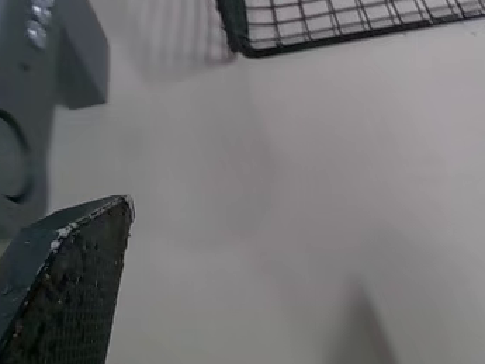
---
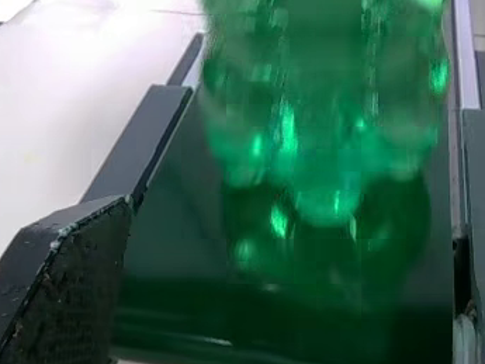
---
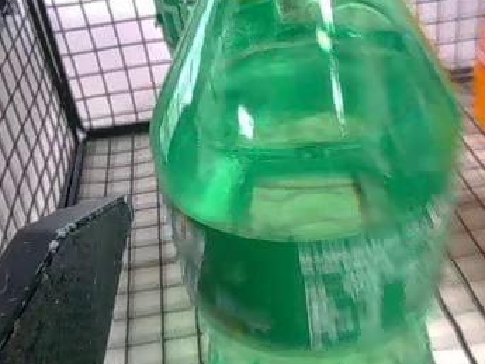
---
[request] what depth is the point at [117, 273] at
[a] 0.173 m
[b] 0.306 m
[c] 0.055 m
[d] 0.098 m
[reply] [d] 0.098 m
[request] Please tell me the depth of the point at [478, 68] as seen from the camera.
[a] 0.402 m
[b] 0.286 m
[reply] [b] 0.286 m
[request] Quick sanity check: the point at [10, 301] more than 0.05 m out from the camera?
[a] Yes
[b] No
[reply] [a] Yes
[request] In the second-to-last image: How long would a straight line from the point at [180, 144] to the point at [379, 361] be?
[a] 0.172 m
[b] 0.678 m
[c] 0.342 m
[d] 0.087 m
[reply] [d] 0.087 m
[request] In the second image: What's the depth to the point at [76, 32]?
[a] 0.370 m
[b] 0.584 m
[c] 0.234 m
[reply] [a] 0.370 m
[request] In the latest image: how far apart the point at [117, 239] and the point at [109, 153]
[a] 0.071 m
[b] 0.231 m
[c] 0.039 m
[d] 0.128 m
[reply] [b] 0.231 m
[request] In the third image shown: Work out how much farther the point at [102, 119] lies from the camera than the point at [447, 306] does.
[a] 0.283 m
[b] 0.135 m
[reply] [b] 0.135 m
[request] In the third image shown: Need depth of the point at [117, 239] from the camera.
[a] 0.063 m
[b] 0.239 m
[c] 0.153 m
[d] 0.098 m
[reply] [d] 0.098 m
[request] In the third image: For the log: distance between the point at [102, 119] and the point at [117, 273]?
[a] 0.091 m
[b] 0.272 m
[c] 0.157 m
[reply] [b] 0.272 m
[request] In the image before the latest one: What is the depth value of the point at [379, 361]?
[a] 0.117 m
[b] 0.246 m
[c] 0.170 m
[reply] [a] 0.117 m
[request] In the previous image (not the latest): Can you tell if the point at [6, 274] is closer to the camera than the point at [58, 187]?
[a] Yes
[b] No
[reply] [a] Yes
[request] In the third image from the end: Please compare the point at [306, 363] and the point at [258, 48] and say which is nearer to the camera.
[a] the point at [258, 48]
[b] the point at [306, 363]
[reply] [b] the point at [306, 363]
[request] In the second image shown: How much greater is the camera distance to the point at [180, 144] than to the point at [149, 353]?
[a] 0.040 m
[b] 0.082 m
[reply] [a] 0.040 m
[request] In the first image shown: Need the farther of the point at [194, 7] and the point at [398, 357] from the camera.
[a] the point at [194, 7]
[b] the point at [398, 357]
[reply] [a] the point at [194, 7]
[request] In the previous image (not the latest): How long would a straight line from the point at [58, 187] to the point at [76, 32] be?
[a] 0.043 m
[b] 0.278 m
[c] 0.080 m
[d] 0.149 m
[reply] [d] 0.149 m
